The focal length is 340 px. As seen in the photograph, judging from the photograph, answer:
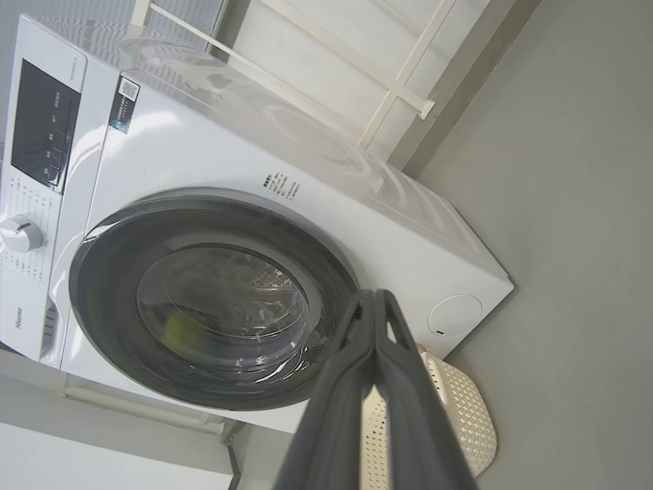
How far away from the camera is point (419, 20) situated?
41.21 inches

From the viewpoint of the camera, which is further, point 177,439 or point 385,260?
point 177,439

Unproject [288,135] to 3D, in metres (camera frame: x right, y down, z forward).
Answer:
(-0.060, -0.176, 0.545)

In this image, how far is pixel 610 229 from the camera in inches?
17.41

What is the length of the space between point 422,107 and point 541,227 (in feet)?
2.234

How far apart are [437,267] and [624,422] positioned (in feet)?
0.992

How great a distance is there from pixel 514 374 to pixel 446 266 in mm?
206

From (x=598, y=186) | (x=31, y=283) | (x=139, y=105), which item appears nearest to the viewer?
(x=139, y=105)

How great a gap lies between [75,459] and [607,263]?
183.0cm

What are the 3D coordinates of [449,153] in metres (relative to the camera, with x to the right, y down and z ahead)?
(0.384, -0.284, 0.996)

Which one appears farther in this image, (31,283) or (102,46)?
(31,283)

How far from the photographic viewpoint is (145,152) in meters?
0.444

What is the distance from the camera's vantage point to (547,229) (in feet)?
1.808

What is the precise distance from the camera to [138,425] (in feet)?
5.156

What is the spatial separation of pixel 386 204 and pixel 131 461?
154.2 centimetres

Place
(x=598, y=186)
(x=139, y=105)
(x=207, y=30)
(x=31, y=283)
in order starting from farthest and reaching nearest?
(x=207, y=30) → (x=31, y=283) → (x=598, y=186) → (x=139, y=105)

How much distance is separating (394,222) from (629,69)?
51.7cm

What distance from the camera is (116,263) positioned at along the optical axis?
0.497 metres

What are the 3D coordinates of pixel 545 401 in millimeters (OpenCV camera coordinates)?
(312, 224, 435)

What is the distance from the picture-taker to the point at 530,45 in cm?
82.0

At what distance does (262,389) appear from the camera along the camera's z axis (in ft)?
2.136

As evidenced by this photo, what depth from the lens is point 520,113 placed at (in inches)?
29.66

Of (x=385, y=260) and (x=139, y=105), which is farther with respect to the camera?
(x=385, y=260)
